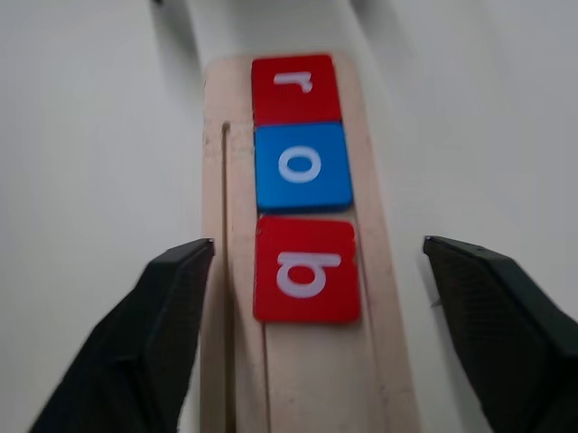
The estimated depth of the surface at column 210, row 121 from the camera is 4.9 in.
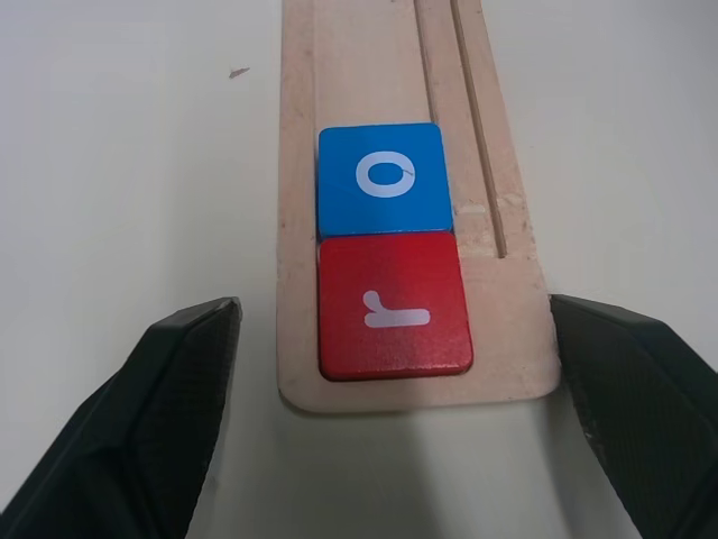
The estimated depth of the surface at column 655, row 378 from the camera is 2.7 in.
